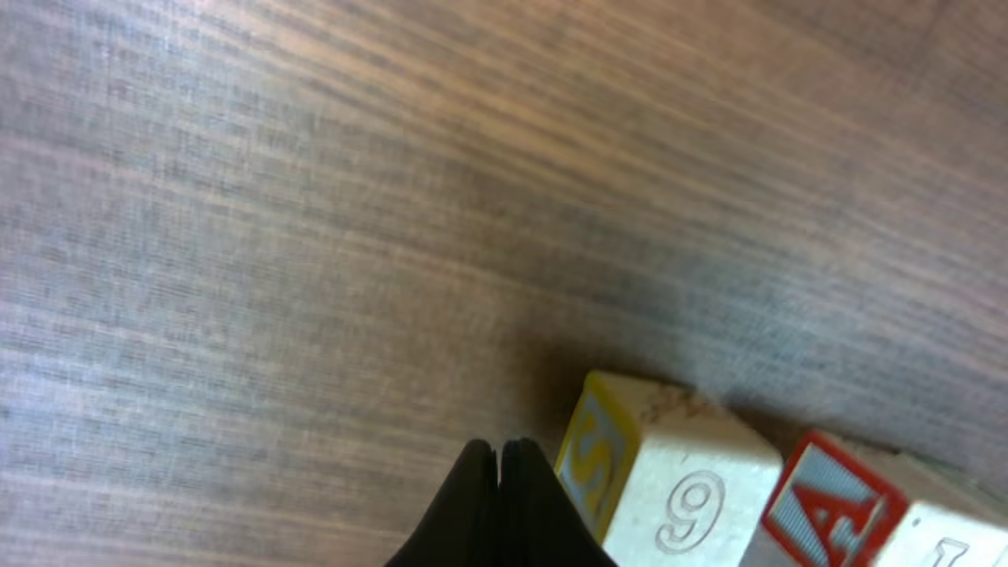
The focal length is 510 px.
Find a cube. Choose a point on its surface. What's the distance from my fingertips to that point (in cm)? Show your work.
Where the fingertips would meet: at (502, 465), depth ≈ 9.5 cm
Cube: at (667, 466), depth ≈ 9.0 cm
Forward = object depth − fingertip depth = 9.0 − 9.5 = -0.5 cm
Right of the fingertips ≈ 2.9 cm
Down from the fingertips ≈ -0.1 cm
Straight-line distance = √(forward² + right² + down²) = √((-0.5)² + 2.9² + (-0.1)²) = 2.9 cm
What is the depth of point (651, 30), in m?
0.102
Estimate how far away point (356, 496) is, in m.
0.116
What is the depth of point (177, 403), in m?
0.104
